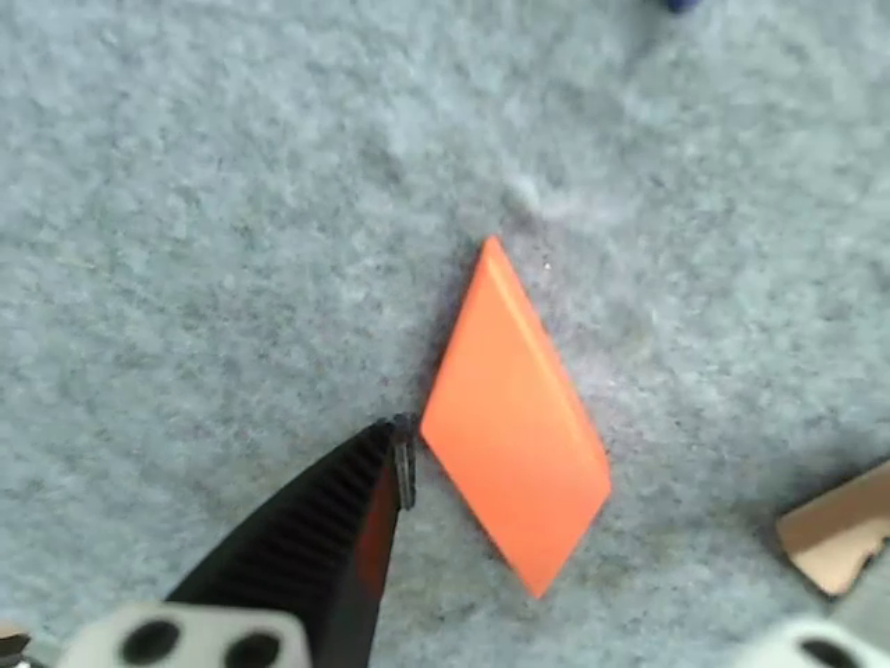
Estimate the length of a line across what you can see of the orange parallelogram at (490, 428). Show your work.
True size ~ 2.6 cm
Endpoints: (437, 457), (573, 385)
Apparent size = sqrt((573 - 437)**2 + (457 - 385)**2) = 154 px
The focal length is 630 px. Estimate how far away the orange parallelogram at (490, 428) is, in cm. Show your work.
Distance = focal length * true size / apparent size = 630 * 2.6 / 154 = 10.6 cm
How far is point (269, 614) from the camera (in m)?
0.076
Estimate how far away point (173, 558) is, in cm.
14.4
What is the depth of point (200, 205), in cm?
9.9
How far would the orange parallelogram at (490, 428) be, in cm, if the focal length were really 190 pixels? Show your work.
Distance = focal length * true size / apparent size = 190 * 2.6 / 154 = 3.2 cm
